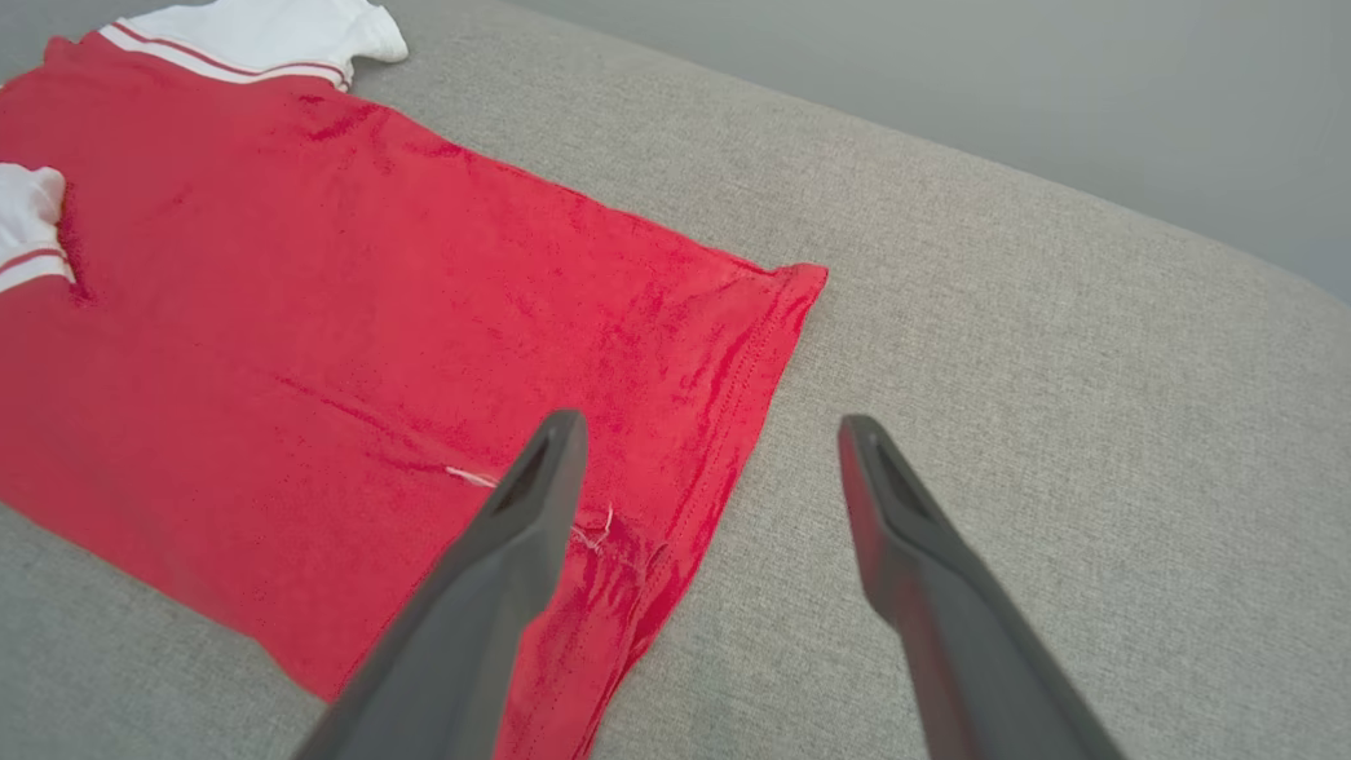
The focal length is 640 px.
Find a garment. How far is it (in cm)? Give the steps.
Location: (314, 296)
Endpoints: (135, 576), (414, 121)
Apparent size = sqrt((414 - 135)**2 + (576 - 121)**2) = 534 px
Actual size ~ 22.7 cm
Depth = focal length * actual size / apparent size = 640 * 22.7 / 534 = 27.2 cm
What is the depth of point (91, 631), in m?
0.220
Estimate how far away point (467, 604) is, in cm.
7.1
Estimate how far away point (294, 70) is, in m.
0.335
